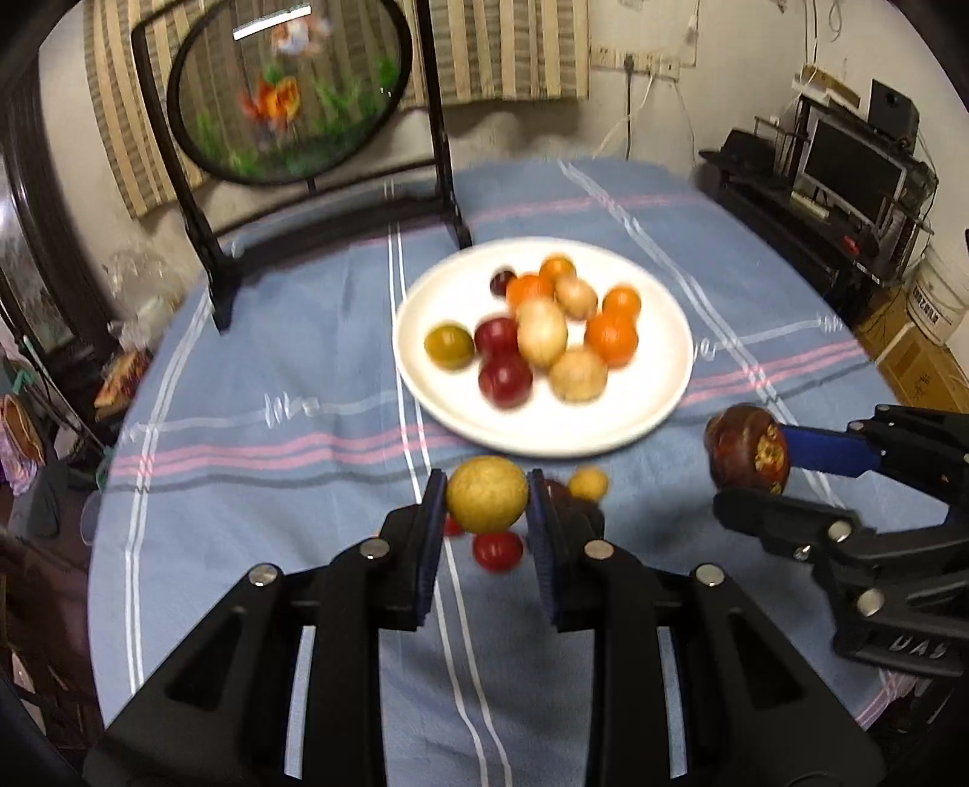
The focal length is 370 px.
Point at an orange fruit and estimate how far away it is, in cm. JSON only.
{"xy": [610, 334], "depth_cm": 27.8}
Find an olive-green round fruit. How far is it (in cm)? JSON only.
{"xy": [486, 487], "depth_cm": 10.7}
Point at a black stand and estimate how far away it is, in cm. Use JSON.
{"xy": [227, 272], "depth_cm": 41.5}
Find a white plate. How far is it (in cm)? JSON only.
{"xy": [644, 391], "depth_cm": 28.0}
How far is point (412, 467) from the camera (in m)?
0.261
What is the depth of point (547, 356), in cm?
27.1
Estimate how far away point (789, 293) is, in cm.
34.5
